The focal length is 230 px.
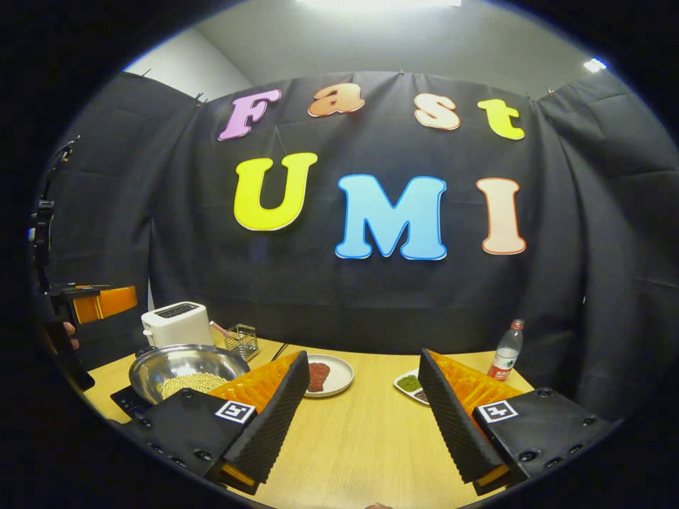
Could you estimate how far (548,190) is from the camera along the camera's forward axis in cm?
55.5

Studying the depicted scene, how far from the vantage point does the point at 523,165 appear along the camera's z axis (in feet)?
1.98

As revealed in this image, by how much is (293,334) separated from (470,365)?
0.61m

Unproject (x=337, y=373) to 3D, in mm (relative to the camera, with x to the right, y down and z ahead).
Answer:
(-13, 364, 540)

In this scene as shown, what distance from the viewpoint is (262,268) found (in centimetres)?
80.3

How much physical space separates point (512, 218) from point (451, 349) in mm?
568

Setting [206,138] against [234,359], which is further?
[206,138]

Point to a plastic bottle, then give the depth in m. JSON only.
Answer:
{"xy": [507, 350], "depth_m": 0.374}

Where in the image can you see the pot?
[182,369]

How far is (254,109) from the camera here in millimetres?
785

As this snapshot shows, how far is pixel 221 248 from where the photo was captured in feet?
2.65

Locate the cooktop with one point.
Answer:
(125,400)

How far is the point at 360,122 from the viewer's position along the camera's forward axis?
747 mm

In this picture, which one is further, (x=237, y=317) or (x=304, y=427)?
(x=237, y=317)

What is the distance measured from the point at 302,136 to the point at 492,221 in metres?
0.79

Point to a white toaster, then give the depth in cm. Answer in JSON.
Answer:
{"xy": [175, 324], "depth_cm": 47.4}

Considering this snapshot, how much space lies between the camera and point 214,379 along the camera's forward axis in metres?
0.38

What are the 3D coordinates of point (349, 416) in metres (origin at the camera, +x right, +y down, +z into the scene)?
(0.008, 0.387, 0.369)

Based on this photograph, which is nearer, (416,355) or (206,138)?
(416,355)

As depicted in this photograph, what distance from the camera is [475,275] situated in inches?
25.48

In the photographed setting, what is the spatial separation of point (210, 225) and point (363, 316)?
2.307 feet

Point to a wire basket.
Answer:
(240, 341)
